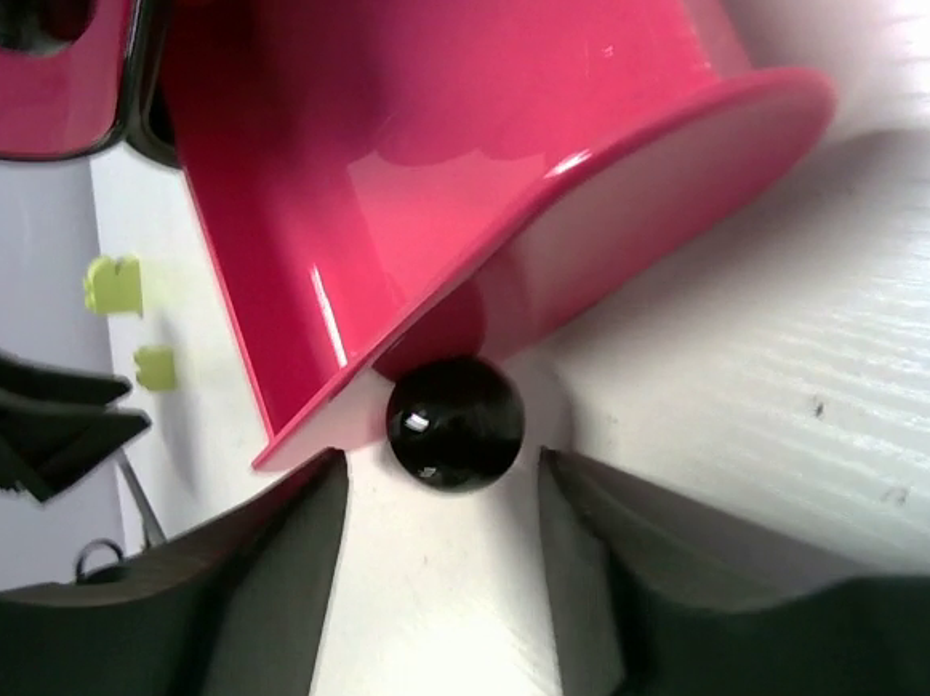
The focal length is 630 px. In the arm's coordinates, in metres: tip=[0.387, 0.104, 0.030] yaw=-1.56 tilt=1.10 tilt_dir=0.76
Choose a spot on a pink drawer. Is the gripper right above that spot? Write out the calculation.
Pink drawer: at (437, 160)
Going straight down, the gripper lands at: (512, 449)
Gap right in the picture ≈ -0.019 m
Gap up in the picture ≈ 0.073 m
Picture right, in the arm's axes = (cos(yaw), sin(yaw)) = (cos(-1.56), sin(-1.56)) = (0.011, -1.000)
Picture up, in the arm's axes = (-sin(yaw), cos(yaw)) = (1.000, 0.011)
Move = gap right × picture right + gap up × picture up = -0.019 × (0.011, -1.000) + 0.073 × (1.000, 0.011) = (0.073, 0.020) m
New position = tip + move = (0.387, 0.104) + (0.073, 0.020) = (0.460, 0.124) m
Length of the move = √(0.073² + 0.020²) = 0.076 m
Lined up (within 0.02 m)? 0.076 ≥ 0.02, so no
